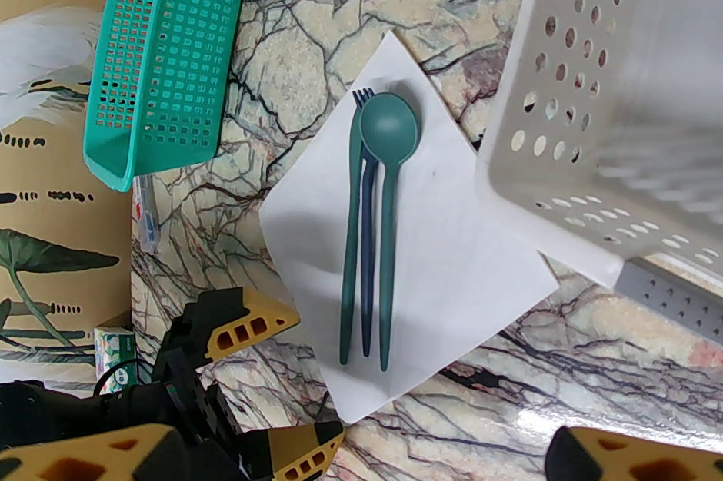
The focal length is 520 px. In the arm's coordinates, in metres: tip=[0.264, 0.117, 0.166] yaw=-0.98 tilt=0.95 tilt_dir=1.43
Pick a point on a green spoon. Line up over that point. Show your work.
Green spoon: pixel (390, 124)
Spot straight below the gripper: (644, 297)
Offset right in the image ≈ -0.147 m
Offset up in the image ≈ 0.095 m
Image right, in the arm's axes = (cos(yaw), sin(yaw)) = (cos(-0.98), sin(-0.98)) = (0.557, -0.830)
Image up, in the arm's axes = (-sin(yaw), cos(yaw)) = (0.830, 0.557)
Move = offset right × image right + offset up × image up = -0.147 × (0.557, -0.830) + 0.095 × (0.830, 0.557) = (-0.003, 0.175) m
New position = tip + move = (0.264, 0.117) + (-0.003, 0.175) = (0.261, 0.292) m
Length of the move = √((-0.003)² + 0.175²) = 0.175 m
Lined up to begin with (within 0.02 m)? 0.175 ≥ 0.02, so no
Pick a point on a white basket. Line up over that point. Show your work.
White basket: pixel (704, 102)
Spot straight below the gripper: (644, 297)
Offset right in the image ≈ 0.033 m
Offset up in the image ≈ 0.085 m
Image right, in the arm's axes = (cos(yaw), sin(yaw)) = (cos(-0.98), sin(-0.98)) = (0.557, -0.830)
Image up, in the arm's axes = (-sin(yaw), cos(yaw)) = (0.830, 0.557)
Move = offset right × image right + offset up × image up = 0.033 × (0.557, -0.830) + 0.085 × (0.830, 0.557) = (0.089, 0.020) m
New position = tip + move = (0.264, 0.117) + (0.089, 0.020) = (0.353, 0.137) m
Length of the move = √(0.089² + 0.020²) = 0.091 m
Lined up to begin with (within 0.02 m)? 0.091 ≥ 0.02, so no
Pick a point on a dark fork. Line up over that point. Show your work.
Dark fork: pixel (366, 94)
Spot straight below the gripper: (644, 297)
Offset right in the image ≈ -0.174 m
Offset up in the image ≈ 0.119 m
Image right, in the arm's axes = (cos(yaw), sin(yaw)) = (cos(-0.98), sin(-0.98)) = (0.557, -0.830)
Image up, in the arm's axes = (-sin(yaw), cos(yaw)) = (0.830, 0.557)
Move = offset right × image right + offset up × image up = -0.174 × (0.557, -0.830) + 0.119 × (0.830, 0.557) = (0.002, 0.211) m
New position = tip + move = (0.264, 0.117) + (0.002, 0.211) = (0.266, 0.328) m
Length of the move = √(0.002² + 0.211²) = 0.211 m
Lined up to begin with (within 0.02 m)? 0.211 ≥ 0.02, so no
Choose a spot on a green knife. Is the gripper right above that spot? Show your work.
Green knife: pixel (348, 288)
Spot straight below the gripper: (644, 297)
Offset right in the image ≈ -0.202 m
Offset up in the image ≈ -0.009 m
Image right, in the arm's axes = (cos(yaw), sin(yaw)) = (cos(-0.98), sin(-0.98)) = (0.557, -0.830)
Image up, in the arm's axes = (-sin(yaw), cos(yaw)) = (0.830, 0.557)
Move = offset right × image right + offset up × image up = -0.202 × (0.557, -0.830) + (-0.009) × (0.830, 0.557) = (-0.120, 0.163) m
New position = tip + move = (0.264, 0.117) + (-0.120, 0.163) = (0.144, 0.280) m
Length of the move = √((-0.120)² + 0.163²) = 0.202 m
Lined up (within 0.02 m)? 0.202 ≥ 0.02, so no
